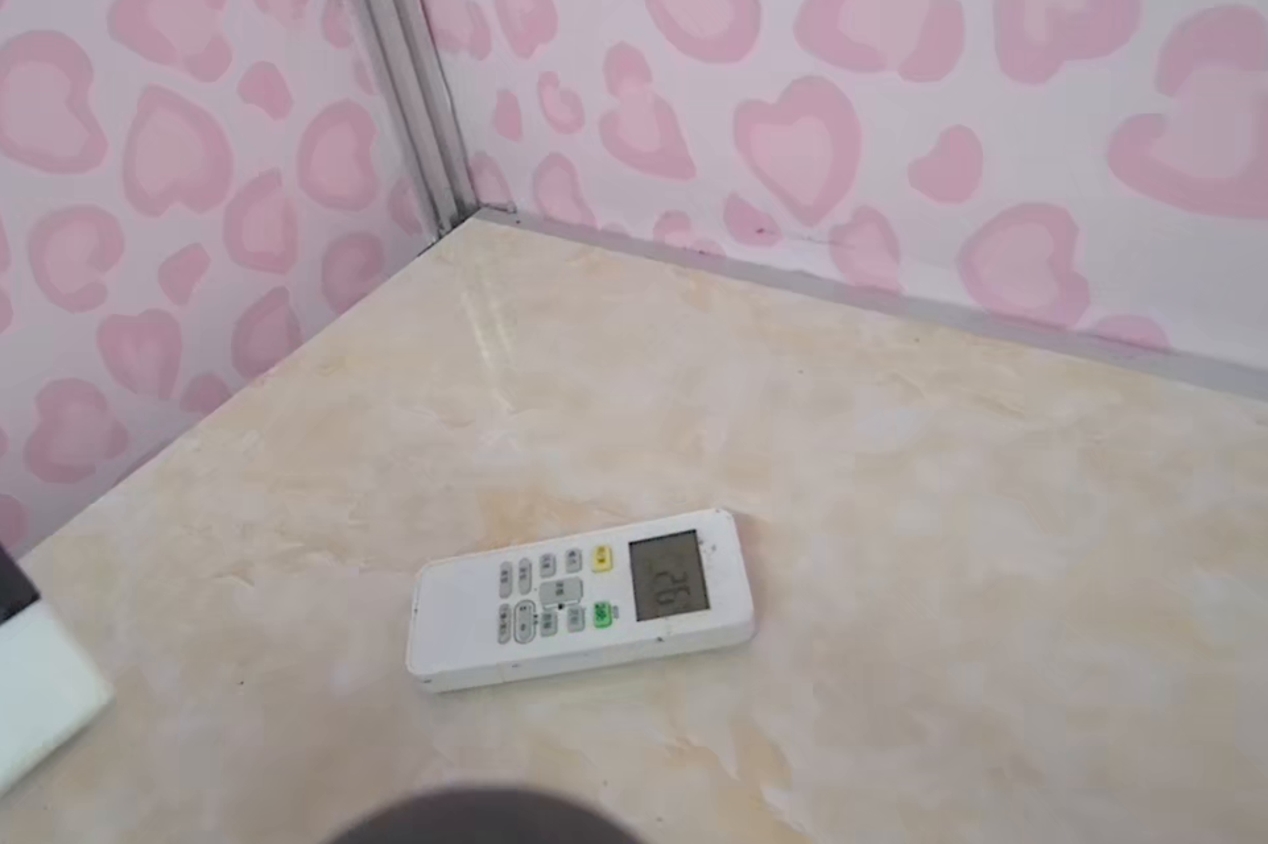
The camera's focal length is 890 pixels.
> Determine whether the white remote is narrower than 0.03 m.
No
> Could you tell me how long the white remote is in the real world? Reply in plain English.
Looks like 0.13 m.
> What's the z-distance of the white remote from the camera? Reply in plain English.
That's 0.33 m.
